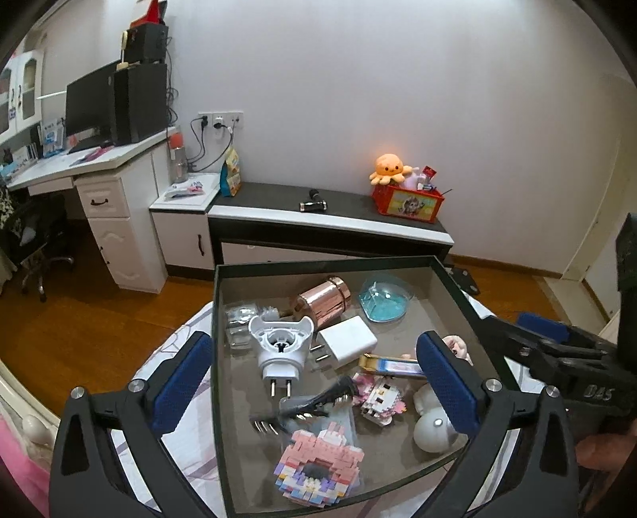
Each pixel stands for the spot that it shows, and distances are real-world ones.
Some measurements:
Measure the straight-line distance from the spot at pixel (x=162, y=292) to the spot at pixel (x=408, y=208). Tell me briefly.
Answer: That's roughly 134.1 cm.
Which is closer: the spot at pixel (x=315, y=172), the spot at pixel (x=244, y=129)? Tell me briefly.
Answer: The spot at pixel (x=244, y=129) is closest.
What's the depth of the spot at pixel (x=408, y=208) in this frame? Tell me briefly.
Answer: Roughly 114.4 cm from the viewpoint.
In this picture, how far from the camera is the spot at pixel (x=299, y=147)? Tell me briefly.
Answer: Looks like 116.1 cm.
